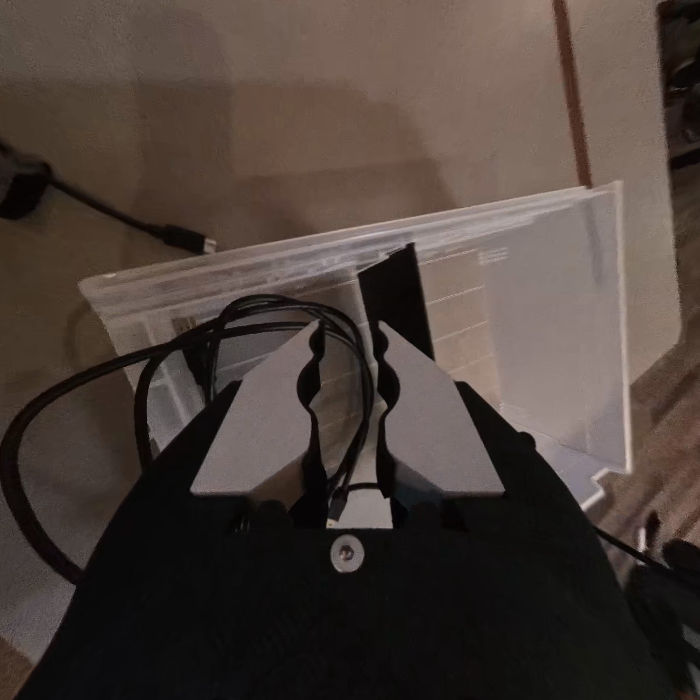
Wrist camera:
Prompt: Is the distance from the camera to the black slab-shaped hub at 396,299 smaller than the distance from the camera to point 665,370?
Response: yes

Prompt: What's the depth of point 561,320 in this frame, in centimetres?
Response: 24 centimetres

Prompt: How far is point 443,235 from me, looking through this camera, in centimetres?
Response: 17 centimetres

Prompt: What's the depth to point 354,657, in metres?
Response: 0.04 metres

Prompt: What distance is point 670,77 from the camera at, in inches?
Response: 60 inches

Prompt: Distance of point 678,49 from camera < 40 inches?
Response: no

